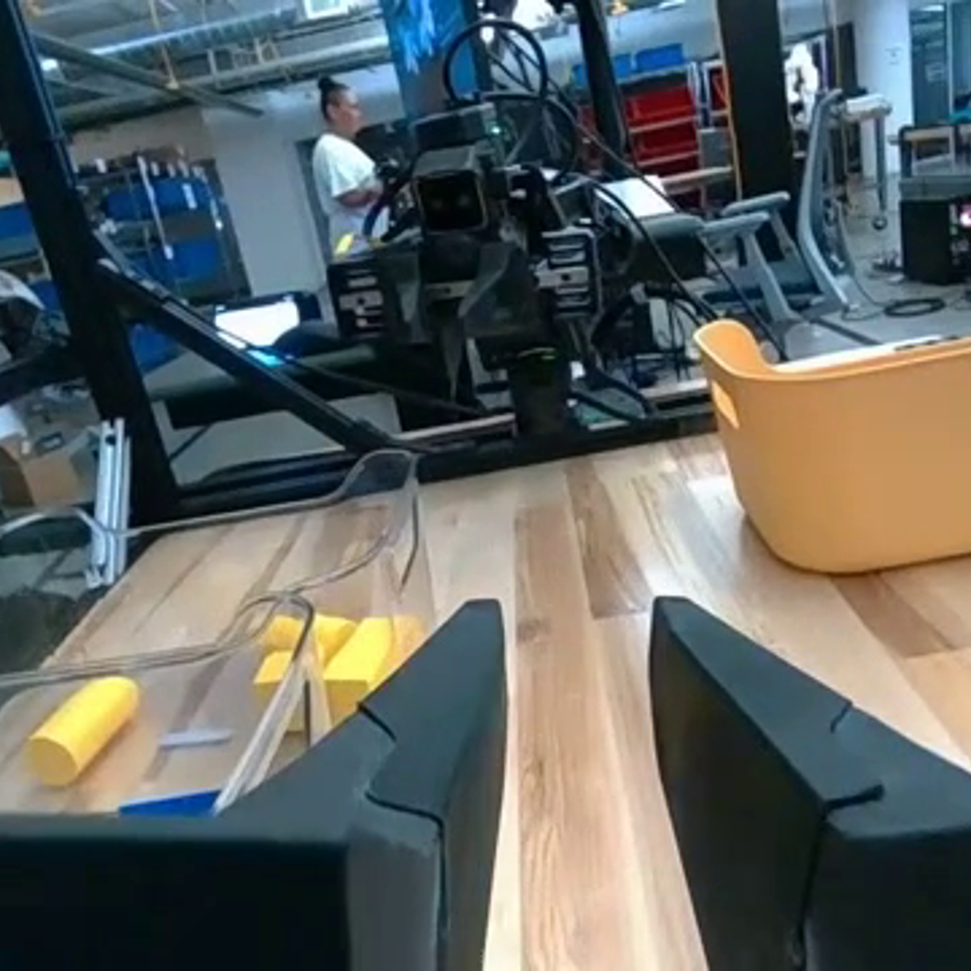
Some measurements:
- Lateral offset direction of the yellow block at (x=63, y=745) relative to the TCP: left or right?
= left
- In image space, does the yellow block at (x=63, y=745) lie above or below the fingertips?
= below
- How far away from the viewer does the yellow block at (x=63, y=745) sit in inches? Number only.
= 16.6
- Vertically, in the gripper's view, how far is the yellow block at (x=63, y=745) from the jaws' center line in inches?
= down: 8.2
